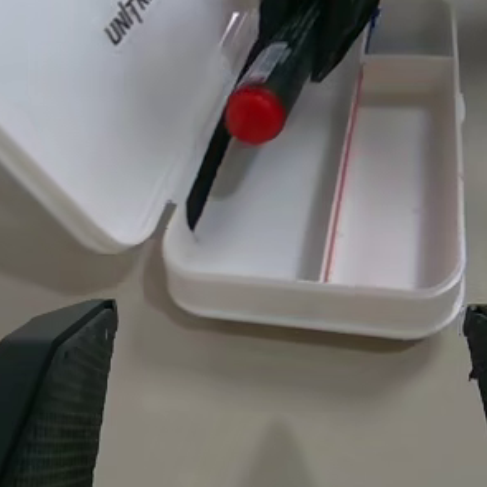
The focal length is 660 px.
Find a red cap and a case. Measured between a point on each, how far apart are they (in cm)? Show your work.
Red cap: at (255, 116), depth ≈ 20.4 cm
Case: at (81, 32), depth ≈ 20.0 cm
Gap across the image ≈ 5.9 cm
Depth gap = 20.4 - 20.0 = 0.4 cm
Straight-line distance = √(gap across the image² + depth gap²) = √(5.9² + 0.4²) = 5.9 cm
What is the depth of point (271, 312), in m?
0.177
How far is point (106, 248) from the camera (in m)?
0.177
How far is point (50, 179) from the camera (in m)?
0.167
